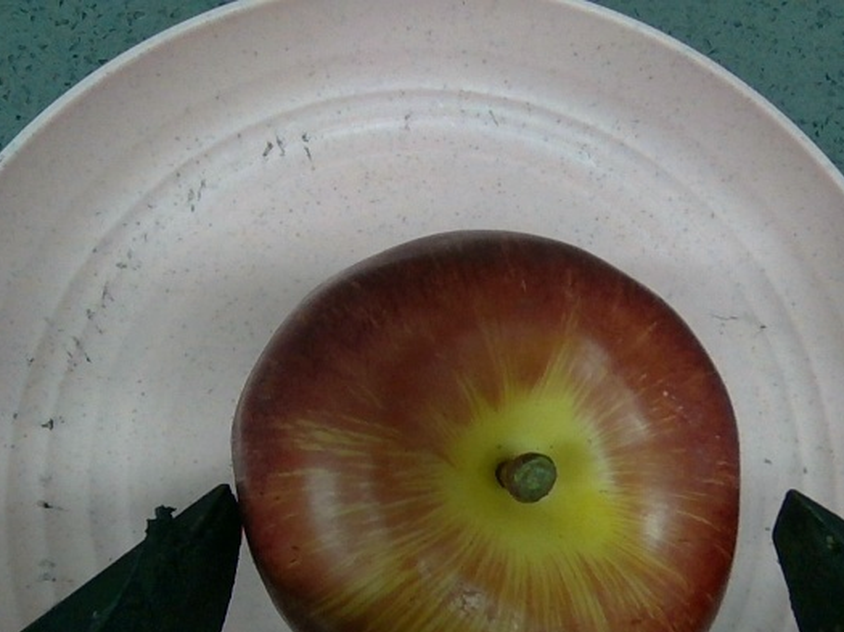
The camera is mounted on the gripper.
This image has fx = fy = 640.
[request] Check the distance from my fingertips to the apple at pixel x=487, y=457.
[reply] About 2.5 cm
